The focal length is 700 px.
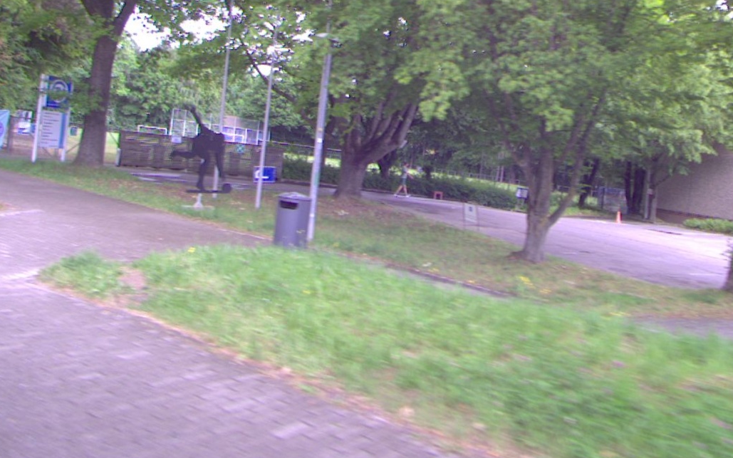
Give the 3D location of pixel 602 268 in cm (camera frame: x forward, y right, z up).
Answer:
(1598, 554, -90)

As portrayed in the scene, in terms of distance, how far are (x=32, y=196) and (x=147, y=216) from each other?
2.71 metres

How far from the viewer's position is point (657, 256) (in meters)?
19.7

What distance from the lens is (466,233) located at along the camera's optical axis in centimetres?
1845

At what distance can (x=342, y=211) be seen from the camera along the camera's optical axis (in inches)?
814

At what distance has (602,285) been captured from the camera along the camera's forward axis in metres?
12.9

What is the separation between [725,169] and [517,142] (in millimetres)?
24090

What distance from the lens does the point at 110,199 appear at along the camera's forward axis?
17678 mm

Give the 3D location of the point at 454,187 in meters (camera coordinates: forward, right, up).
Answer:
(40.49, 5.22, 2.34)

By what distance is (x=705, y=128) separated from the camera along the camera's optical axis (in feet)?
104

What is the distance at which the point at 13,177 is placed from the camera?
20.4 meters

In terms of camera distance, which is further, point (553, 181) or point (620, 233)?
point (620, 233)

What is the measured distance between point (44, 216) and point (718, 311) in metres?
11.7

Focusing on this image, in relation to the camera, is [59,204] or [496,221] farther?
[496,221]

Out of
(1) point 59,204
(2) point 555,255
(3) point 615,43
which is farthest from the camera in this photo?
(2) point 555,255

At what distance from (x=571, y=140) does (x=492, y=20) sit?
350cm

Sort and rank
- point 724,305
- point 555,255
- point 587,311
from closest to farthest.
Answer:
point 587,311
point 724,305
point 555,255

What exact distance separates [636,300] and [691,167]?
26.5 meters

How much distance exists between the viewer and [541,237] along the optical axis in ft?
46.7

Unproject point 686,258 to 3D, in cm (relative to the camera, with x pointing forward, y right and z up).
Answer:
(1977, 941, -87)

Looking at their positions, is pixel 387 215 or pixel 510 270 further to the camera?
pixel 387 215

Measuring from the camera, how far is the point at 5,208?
1364 centimetres

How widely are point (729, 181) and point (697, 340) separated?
26.9 m
